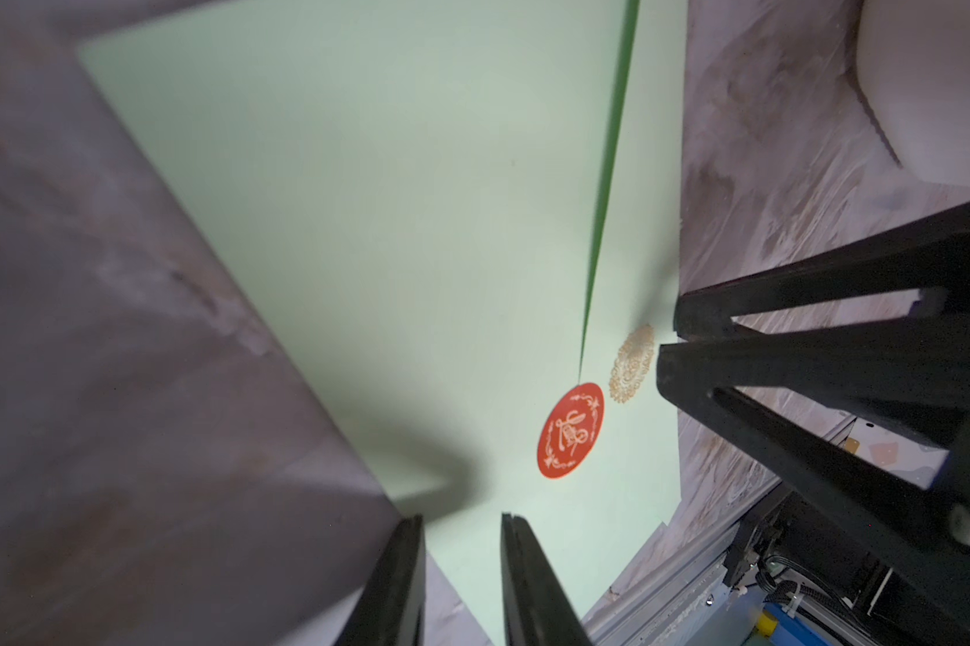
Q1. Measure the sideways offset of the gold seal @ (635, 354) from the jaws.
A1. 0.057 m right

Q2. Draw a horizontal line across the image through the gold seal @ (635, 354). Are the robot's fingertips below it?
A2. yes

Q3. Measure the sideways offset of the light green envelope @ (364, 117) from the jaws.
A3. 0.015 m left

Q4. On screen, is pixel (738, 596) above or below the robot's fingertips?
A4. below

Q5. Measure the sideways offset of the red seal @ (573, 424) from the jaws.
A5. 0.034 m right

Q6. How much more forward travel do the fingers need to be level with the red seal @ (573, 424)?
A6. 0.032 m

